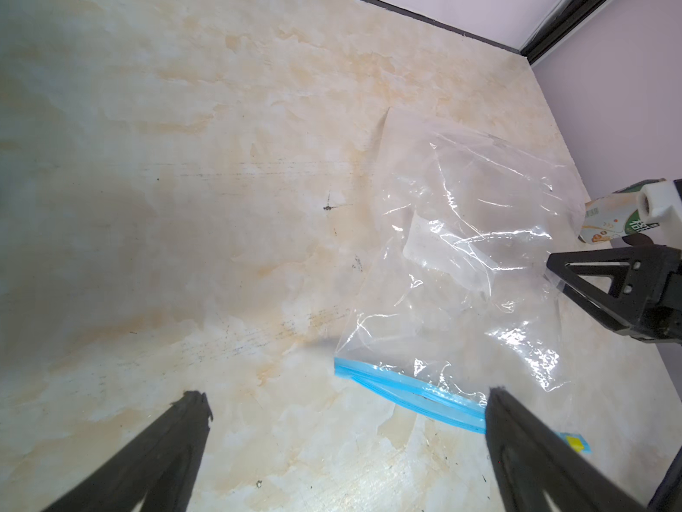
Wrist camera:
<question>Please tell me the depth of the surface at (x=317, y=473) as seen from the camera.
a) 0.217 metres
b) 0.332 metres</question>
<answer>a</answer>
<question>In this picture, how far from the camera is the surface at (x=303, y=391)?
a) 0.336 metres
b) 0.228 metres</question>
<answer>b</answer>
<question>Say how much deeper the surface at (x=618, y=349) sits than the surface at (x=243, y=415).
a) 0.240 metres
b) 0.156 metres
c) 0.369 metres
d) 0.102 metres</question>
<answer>a</answer>
